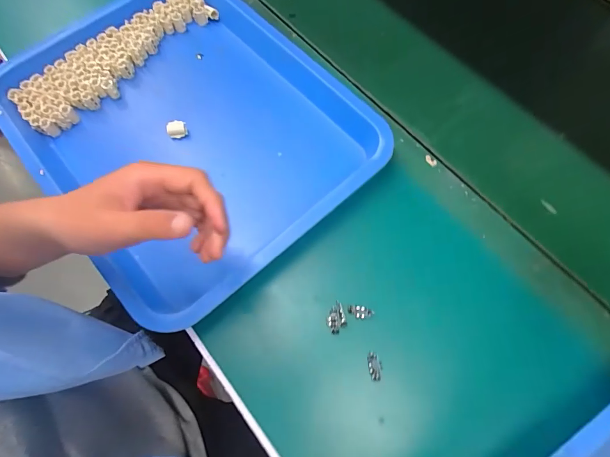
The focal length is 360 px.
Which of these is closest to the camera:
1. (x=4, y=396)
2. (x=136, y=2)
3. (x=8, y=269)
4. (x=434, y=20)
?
(x=4, y=396)

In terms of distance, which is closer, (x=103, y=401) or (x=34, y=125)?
(x=103, y=401)

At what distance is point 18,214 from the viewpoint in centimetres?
27.9

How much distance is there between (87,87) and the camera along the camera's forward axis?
1.539 feet

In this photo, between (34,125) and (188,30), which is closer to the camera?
(34,125)

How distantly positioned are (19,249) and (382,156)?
1.144ft

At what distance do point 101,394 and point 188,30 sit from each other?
0.490 m

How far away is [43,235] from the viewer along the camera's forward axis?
0.273 meters

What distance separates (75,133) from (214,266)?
0.914 feet

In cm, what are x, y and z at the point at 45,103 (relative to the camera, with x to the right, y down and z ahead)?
(-33.1, -15.9, 46.4)

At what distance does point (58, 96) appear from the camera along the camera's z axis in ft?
1.531

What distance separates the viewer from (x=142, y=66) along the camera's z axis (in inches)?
19.96

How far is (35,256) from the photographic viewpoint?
12.16 inches

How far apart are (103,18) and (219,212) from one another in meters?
0.442

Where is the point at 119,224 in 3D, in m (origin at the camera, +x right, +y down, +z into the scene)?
(-0.127, -0.002, 0.249)

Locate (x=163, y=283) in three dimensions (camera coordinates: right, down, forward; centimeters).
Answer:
(-14.7, 5.8, 37.8)

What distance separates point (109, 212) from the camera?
247 millimetres

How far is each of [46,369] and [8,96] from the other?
0.413 m

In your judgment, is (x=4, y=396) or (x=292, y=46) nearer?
(x=4, y=396)

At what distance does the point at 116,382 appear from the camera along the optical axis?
395 millimetres

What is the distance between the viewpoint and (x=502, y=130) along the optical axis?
48.3 centimetres

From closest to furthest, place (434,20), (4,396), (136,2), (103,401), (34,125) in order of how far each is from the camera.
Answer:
(4,396)
(103,401)
(34,125)
(136,2)
(434,20)

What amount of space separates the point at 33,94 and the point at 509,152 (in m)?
0.625
